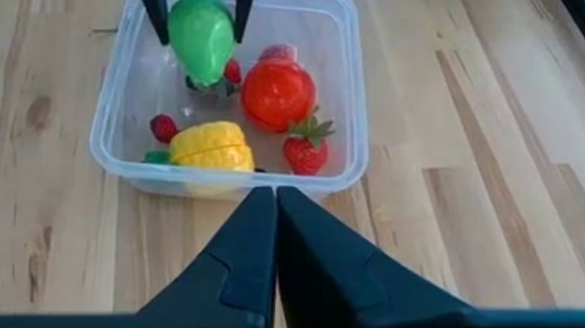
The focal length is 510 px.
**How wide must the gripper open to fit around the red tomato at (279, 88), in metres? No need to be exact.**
Roughly 0.05 metres

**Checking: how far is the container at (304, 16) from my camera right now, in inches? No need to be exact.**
Roughly 16 inches

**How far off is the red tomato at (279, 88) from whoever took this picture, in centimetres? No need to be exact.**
Roughly 36 centimetres

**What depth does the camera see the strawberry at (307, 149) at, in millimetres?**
Roughly 361 millimetres

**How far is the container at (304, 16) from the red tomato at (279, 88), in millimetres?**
Roughly 72 millimetres

